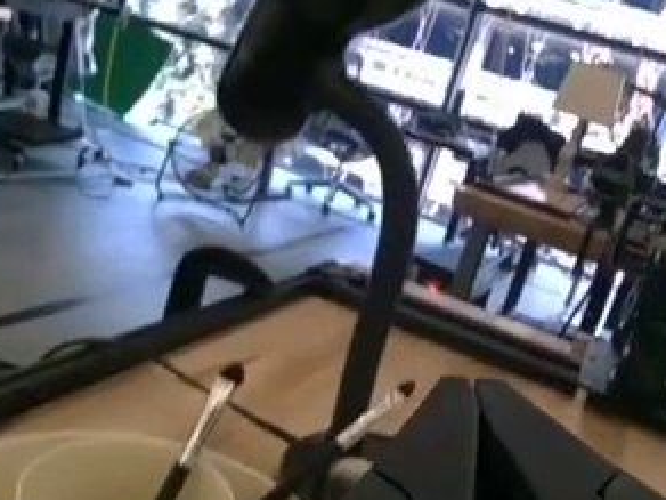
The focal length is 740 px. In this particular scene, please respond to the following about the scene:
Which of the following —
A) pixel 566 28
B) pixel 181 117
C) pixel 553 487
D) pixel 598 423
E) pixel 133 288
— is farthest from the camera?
pixel 181 117

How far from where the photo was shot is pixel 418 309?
846mm

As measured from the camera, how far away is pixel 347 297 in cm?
83.1

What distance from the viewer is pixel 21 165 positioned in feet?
14.181

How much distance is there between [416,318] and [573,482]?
29.06 inches

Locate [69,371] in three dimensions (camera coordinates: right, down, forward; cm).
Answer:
(-17.3, 8.1, 50.5)

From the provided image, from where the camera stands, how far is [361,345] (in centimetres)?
44.3

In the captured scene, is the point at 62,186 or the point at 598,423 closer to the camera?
the point at 598,423

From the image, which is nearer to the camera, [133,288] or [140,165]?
[133,288]

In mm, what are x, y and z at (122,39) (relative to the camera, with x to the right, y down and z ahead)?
(-1279, -1285, 4765)

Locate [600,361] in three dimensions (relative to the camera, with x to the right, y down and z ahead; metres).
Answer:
(0.289, 0.120, 0.765)

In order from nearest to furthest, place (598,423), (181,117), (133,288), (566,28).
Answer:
1. (598,423)
2. (133,288)
3. (566,28)
4. (181,117)

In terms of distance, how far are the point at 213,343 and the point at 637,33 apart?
3.920 metres

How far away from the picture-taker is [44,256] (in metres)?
3.140

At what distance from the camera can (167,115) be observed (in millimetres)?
4683

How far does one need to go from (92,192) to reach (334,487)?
159.95 inches

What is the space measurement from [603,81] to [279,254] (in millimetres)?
1945

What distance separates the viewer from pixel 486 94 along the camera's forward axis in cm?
422.9

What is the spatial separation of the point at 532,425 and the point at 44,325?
2.682 metres

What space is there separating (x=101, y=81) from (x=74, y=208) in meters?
1.309

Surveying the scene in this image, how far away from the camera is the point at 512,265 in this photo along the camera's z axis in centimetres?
293.6

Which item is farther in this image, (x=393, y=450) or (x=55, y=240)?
(x=55, y=240)

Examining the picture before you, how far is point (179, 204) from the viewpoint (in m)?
4.436
